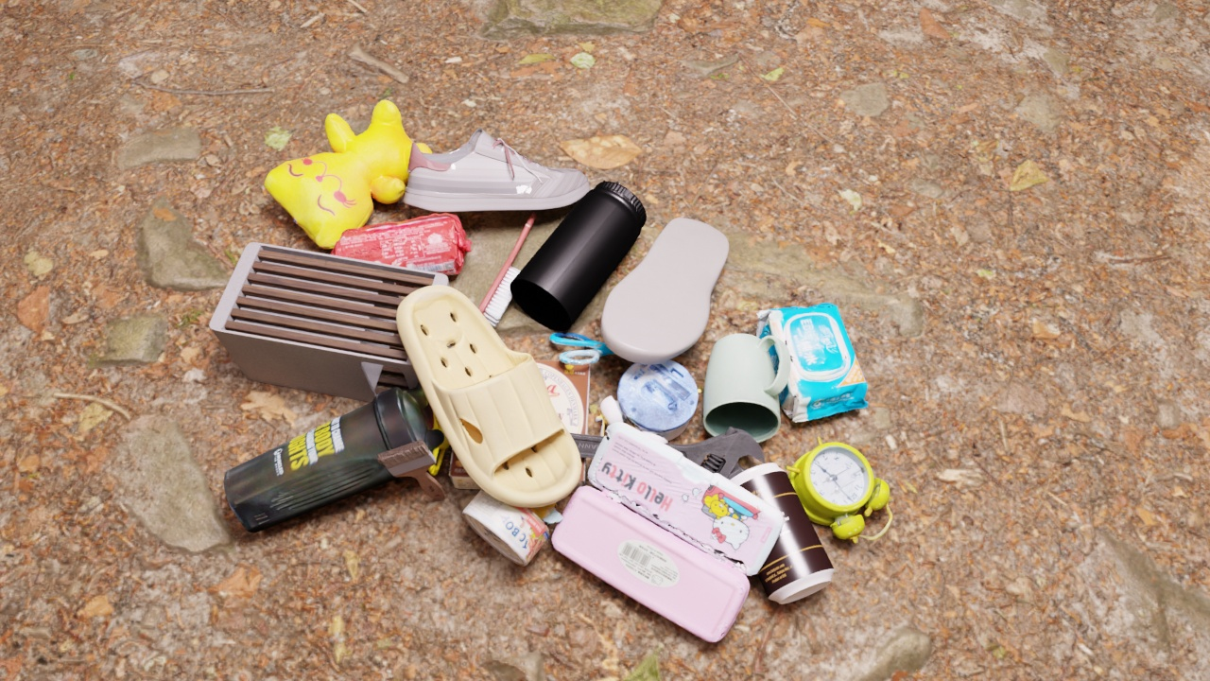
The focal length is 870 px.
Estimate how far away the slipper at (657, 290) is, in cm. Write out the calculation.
Edge pixels: (721, 232), (618, 356)
Actual span across the line of sight ≈ 19.1 cm
Span in the image = √((721 - 618)² + (356 - 232)²) = 161 px
Distance from the camera = focal length × actual span / span in the image = 870 × 19.1 / 161 = 103.2 cm
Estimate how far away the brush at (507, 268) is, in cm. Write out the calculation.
Edge pixels: (536, 216), (483, 314)
Actual span across the line of sight ≈ 13.7 cm
Span in the image = √((536 - 483)² + (314 - 216)²) = 111 px
Distance from the camera = focal length × actual span / span in the image = 870 × 13.7 / 111 = 107.4 cm
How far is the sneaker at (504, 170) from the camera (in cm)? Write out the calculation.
Edge pixels: (406, 186), (589, 183)
Actual span across the line of sight ≈ 22.7 cm
Span in the image = √((589 - 406)² + (186 - 183)²) = 183 px
Distance from the camera = focal length × actual span / span in the image = 870 × 22.7 / 183 = 107.9 cm
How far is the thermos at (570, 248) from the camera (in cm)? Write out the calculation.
Edge pixels: (629, 190), (530, 317)
Actual span across the line of sight ≈ 19.5 cm
Span in the image = √((629 - 530)² + (317 - 190)²) = 161 px
Distance from the camera = focal length × actual span / span in the image = 870 × 19.5 / 161 = 105.4 cm
